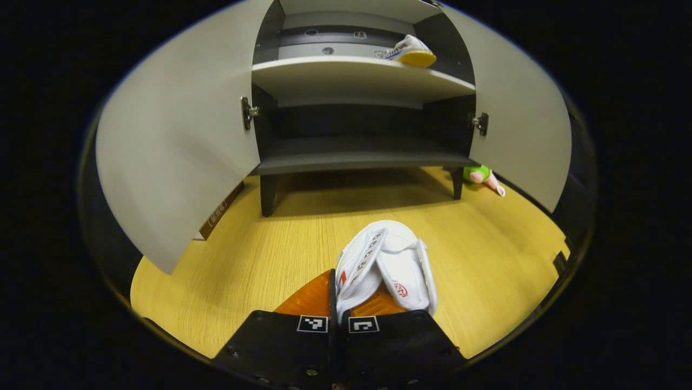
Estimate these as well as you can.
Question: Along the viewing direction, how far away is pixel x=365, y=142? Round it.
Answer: around 47 cm

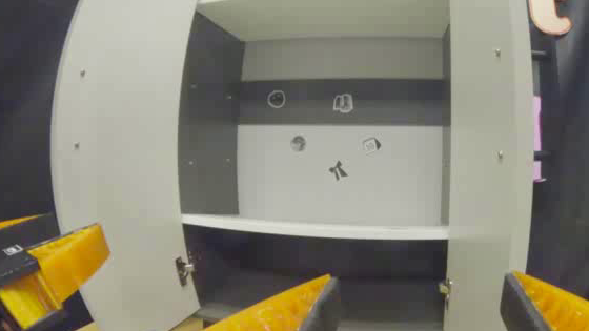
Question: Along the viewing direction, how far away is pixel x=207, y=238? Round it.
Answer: around 68 cm

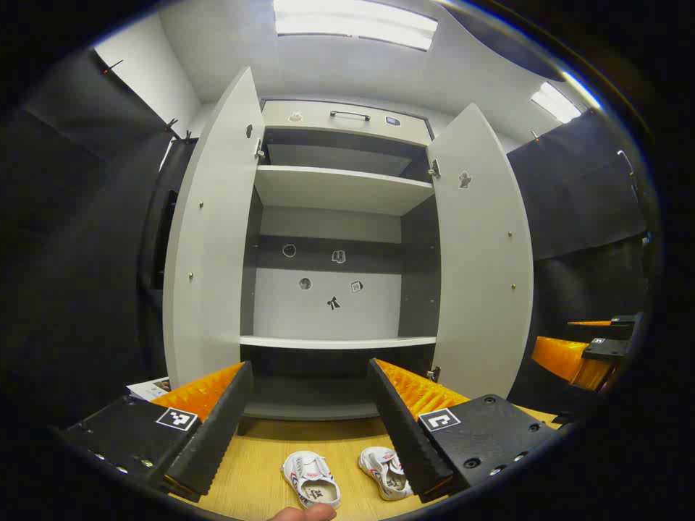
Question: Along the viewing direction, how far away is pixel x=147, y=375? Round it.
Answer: around 62 cm

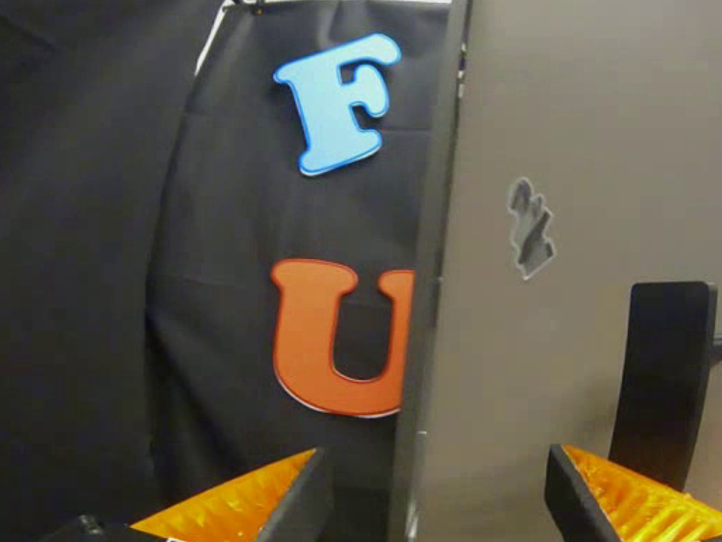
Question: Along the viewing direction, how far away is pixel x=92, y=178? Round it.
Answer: around 75 cm

